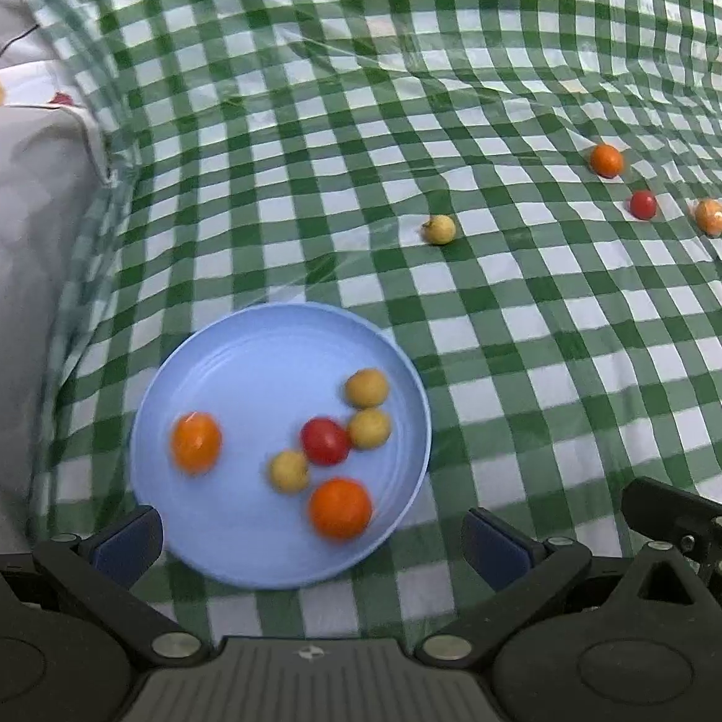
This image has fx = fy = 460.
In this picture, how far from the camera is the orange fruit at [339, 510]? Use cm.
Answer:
Approximately 25.6 cm
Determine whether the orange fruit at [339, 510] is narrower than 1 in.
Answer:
No
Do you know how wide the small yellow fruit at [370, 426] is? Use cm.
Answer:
Approximately 2.7 cm
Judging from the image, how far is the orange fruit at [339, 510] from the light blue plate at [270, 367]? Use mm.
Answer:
Approximately 119 mm
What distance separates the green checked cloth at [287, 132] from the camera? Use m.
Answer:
Approximately 0.463 m
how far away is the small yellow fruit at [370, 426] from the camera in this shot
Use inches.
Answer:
Approximately 11.2 in
